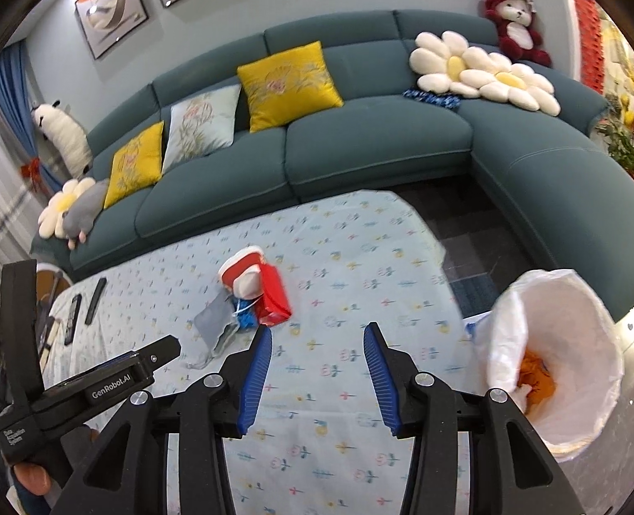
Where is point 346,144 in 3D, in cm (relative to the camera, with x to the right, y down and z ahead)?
(9.9, -37.8, 80.2)

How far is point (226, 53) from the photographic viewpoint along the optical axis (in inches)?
39.42

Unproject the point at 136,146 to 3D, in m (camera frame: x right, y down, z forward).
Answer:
(-0.986, -0.621, 1.070)

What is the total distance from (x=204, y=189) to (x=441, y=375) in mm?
926

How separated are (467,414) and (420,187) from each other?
1227mm

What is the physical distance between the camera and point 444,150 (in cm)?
77.0

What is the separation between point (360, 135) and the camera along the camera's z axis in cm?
80.3

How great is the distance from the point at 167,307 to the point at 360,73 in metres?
1.27

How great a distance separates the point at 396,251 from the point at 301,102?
91.0 cm

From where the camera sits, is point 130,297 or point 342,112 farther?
point 342,112

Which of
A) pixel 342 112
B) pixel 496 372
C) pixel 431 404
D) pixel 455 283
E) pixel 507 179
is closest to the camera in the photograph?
pixel 431 404

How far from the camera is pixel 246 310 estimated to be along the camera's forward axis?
1.183ft

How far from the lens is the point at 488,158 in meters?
0.67

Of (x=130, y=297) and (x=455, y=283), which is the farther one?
(x=455, y=283)

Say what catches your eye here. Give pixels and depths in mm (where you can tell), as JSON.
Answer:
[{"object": "pale flowered cloth", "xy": [357, 246], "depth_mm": 411}, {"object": "red carton", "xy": [274, 296], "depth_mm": 349}, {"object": "white-lined trash bin", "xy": [565, 321]}, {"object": "teal corner sofa", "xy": [378, 134], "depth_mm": 791}, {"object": "grey face mask", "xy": [214, 321], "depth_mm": 380}, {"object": "blue scrap", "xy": [246, 317], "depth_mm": 351}]

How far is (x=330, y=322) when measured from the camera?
1.103 feet

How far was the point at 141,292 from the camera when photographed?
47.9 centimetres

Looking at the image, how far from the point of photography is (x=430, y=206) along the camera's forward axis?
105.3 cm
